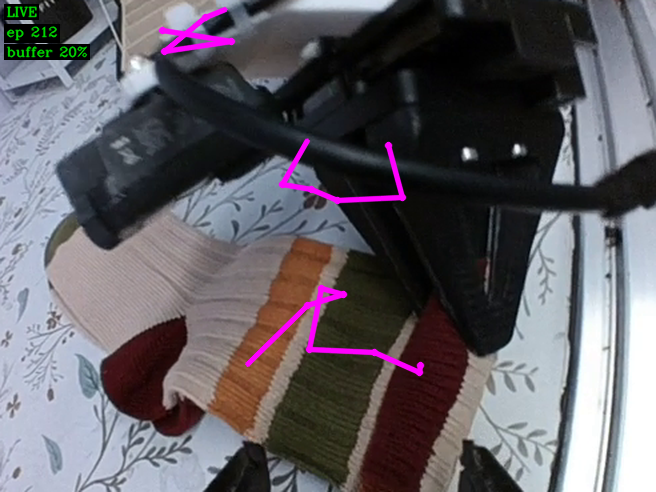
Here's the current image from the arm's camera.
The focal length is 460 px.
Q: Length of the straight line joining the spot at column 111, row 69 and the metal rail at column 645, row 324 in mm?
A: around 533 millimeters
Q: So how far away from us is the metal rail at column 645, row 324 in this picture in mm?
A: around 135 millimeters
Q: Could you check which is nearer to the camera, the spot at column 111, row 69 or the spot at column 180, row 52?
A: the spot at column 180, row 52
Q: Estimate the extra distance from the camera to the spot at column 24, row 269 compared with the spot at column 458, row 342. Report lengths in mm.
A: around 151 millimeters
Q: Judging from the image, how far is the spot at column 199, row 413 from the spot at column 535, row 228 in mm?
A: around 146 millimeters
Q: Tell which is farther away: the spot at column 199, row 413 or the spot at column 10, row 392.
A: the spot at column 10, row 392
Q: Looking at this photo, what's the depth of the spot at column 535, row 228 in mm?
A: around 138 millimeters
